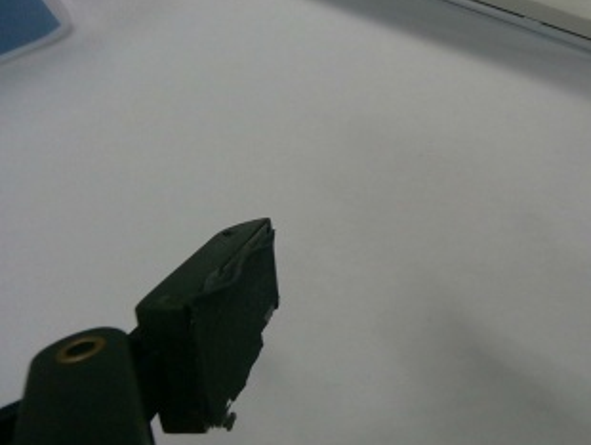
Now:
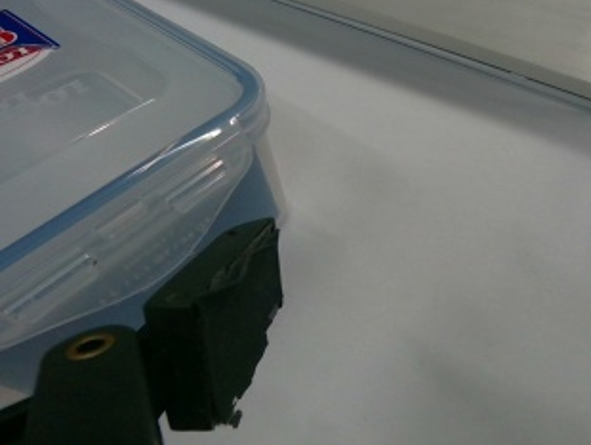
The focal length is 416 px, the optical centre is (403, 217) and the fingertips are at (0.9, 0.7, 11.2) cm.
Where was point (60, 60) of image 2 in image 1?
out of view
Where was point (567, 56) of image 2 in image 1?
out of view
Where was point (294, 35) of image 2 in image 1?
out of view
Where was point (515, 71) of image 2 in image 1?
[529, 16]
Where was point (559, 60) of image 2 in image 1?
[577, 2]
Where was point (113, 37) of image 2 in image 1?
out of view
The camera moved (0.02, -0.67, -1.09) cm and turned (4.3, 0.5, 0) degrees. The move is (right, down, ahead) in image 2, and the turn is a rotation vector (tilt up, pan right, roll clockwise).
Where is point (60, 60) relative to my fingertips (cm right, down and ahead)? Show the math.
Match in image 1: out of view, so can't triangulate
Estimated depth ~ 13.8 cm
Right of the camera ~ -11.5 cm
Down from the camera ~ -5.3 cm
Offset = (right, down, depth) - fingertips = (-11.5, -5.3, 13.8) - (0.9, 0.7, 11.2) = (-12.4, -6.0, 2.6) cm
Between the fingers? no
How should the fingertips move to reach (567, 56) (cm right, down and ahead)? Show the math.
Match in image 1: out of view, so can't triangulate
Estimated depth ~ 24.3 cm
Right of the camera = (x - centre x) * depth / focal length = (567 - 403) * 24.3 / 416 = 9.6 cm
Down from the camera = (y - centre y) * depth / focal length = (56 - 217) * 24.3 / 416 = -9.4 cm
Offset = (right, down, depth) - fingertips = (9.6, -9.4, 24.3) - (0.9, 0.7, 11.2) = (8.7, -10.1, 13.1) cm
Between the fingers? no
